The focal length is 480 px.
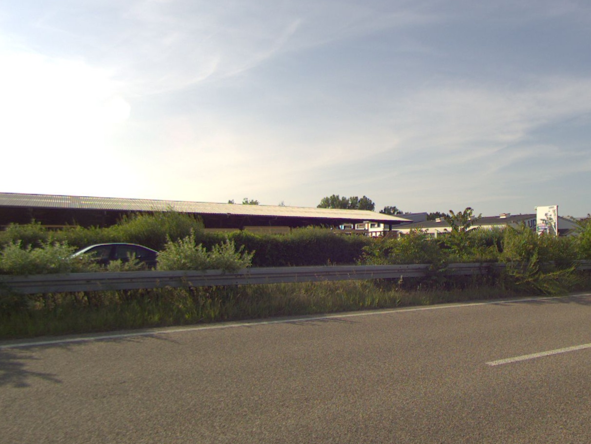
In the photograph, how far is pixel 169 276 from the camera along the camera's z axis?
9.19 m

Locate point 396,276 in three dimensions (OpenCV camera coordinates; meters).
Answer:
(2.06, 1.07, 9.55)

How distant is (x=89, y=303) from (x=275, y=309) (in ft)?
10.2

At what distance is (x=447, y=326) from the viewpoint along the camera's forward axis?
7.41 meters

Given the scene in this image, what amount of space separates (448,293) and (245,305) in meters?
4.82

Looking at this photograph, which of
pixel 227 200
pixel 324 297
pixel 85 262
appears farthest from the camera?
pixel 227 200

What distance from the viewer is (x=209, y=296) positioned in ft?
29.5

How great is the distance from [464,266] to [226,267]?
649cm

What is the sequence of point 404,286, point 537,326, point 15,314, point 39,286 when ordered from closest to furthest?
point 537,326
point 15,314
point 39,286
point 404,286

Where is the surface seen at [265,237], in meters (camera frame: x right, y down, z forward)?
(-1.93, 1.00, 32.65)

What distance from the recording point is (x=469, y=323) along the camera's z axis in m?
7.60

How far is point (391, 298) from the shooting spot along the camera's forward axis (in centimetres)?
1006

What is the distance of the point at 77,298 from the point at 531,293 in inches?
387

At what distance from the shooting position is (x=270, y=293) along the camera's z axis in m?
9.10

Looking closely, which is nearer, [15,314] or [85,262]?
[15,314]

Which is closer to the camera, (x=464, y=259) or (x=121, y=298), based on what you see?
(x=121, y=298)

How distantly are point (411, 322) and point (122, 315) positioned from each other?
15.1 feet

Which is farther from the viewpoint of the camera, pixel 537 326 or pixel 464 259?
pixel 464 259

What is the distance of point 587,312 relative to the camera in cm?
843

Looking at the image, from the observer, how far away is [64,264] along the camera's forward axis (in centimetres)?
879

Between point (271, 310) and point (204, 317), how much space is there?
123 cm

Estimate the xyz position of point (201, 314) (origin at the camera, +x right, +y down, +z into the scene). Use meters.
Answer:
(-1.55, 1.50, 8.32)

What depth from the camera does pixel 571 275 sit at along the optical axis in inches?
514
